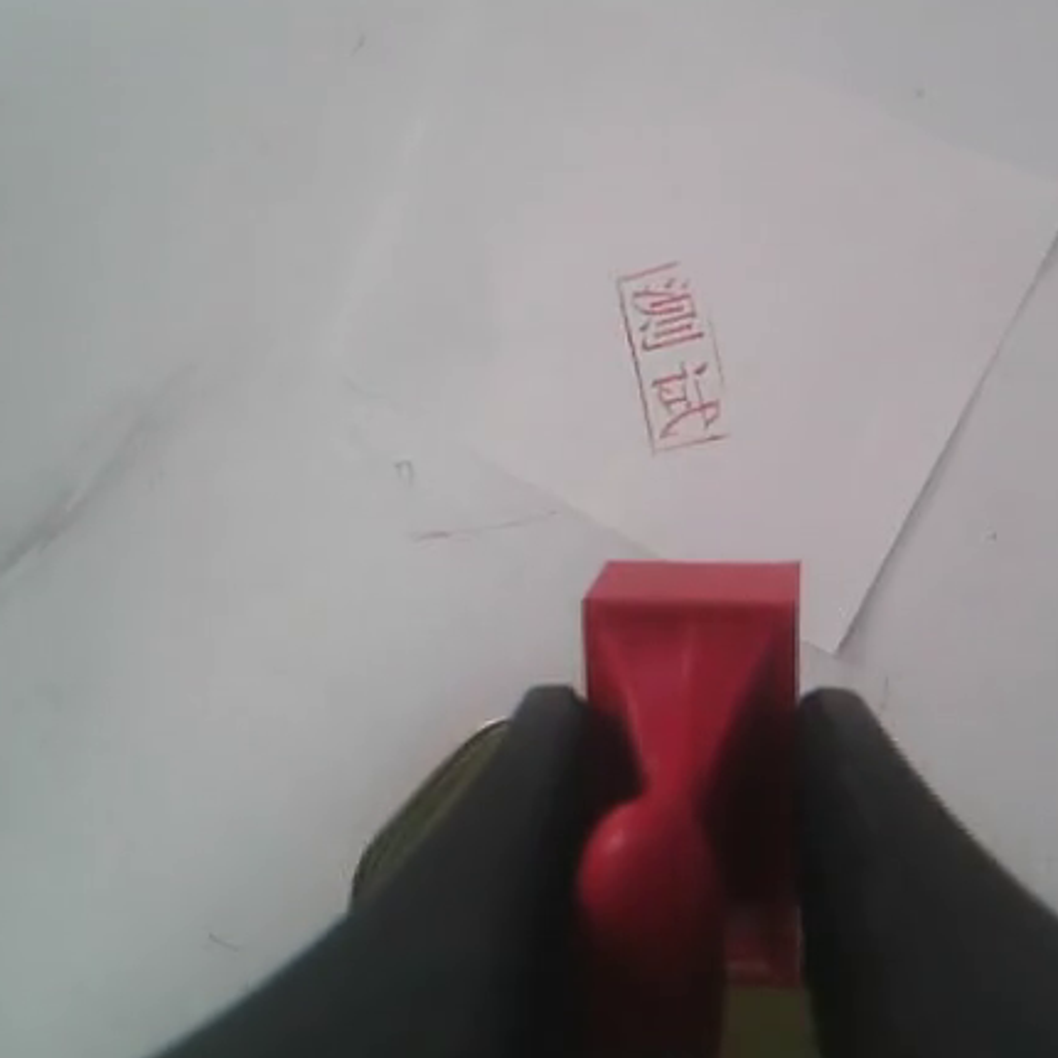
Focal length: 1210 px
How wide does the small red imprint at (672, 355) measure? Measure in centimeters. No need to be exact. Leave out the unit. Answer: 2
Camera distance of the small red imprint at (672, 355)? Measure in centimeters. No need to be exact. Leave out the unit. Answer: 27
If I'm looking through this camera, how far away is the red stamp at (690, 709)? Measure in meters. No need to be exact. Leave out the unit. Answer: 0.11
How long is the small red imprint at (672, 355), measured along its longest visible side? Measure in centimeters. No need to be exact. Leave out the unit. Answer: 4
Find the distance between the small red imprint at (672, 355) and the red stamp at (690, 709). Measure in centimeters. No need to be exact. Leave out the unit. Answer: 17
